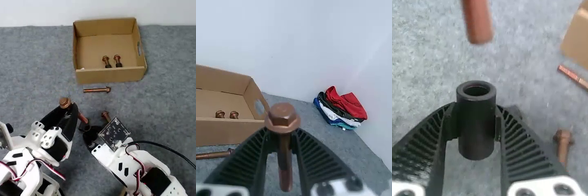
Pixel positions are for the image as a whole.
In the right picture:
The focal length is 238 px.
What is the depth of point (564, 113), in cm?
26.4
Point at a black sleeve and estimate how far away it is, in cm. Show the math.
Location: (475, 127)
Endpoints: (476, 80), (476, 160)
Apparent span = 160 − 80 = 80 px
True span ≈ 4.2 cm
Depth = focal length × true span ÷ apparent span = 238 × 4.2 ÷ 80 = 12.5 cm
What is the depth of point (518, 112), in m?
0.247
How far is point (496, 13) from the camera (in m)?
0.351
